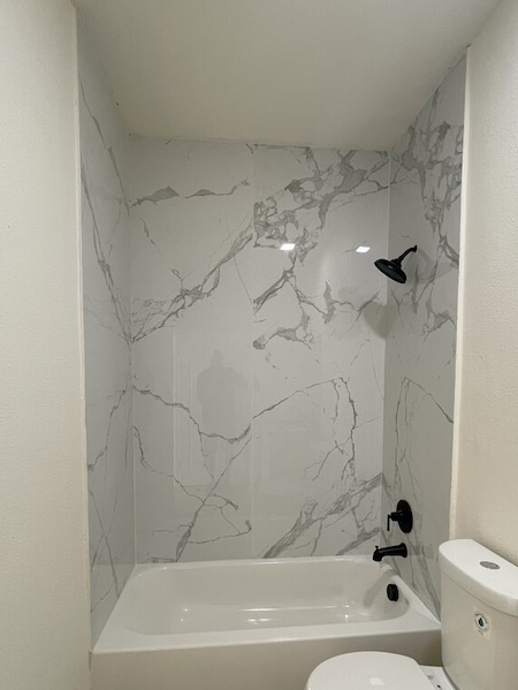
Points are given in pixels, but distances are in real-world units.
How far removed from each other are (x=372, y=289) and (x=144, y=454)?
4.90 feet

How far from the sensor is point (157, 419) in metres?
2.26

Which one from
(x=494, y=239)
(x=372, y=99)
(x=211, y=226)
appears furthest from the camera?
(x=211, y=226)

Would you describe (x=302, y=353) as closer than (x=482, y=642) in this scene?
No

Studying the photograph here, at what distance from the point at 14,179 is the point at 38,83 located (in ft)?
1.12

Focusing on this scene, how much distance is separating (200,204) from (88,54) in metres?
0.79

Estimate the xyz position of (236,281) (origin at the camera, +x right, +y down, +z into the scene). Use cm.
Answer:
(-11, -31, 234)

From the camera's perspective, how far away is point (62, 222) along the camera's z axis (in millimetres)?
1389

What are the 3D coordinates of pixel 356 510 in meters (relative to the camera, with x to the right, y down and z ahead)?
(0.54, 0.92, 2.31)

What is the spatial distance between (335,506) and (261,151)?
1.90 metres

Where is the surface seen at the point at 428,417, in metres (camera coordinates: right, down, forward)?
(0.71, 0.31, 1.81)

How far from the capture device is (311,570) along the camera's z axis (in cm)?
222

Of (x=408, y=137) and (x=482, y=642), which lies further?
(x=408, y=137)

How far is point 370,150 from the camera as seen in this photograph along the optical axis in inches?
96.0

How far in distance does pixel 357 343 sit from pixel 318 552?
1.16 metres

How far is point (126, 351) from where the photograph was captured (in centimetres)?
216

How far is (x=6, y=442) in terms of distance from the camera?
96 centimetres

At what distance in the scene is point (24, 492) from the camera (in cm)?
103

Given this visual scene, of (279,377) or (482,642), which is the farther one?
(279,377)

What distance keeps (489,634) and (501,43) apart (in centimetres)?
174

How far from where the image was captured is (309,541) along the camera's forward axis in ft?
7.48

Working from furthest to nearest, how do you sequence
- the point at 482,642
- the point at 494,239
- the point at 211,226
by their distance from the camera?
the point at 211,226
the point at 494,239
the point at 482,642

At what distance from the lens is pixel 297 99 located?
1.99 meters
